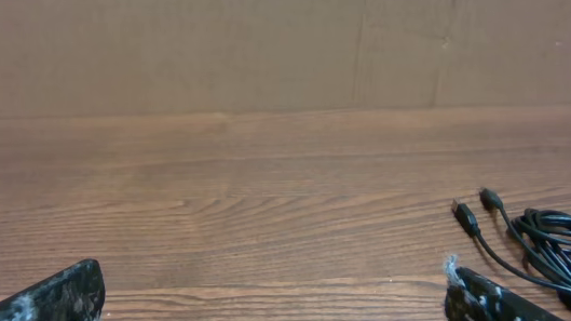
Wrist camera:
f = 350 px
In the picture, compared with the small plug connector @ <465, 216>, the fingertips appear lower.
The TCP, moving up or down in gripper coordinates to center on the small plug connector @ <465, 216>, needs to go 5.4 inches down.
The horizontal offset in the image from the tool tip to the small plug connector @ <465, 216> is 7.4 inches right.
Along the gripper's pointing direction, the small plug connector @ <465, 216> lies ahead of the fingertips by 8.7 inches.
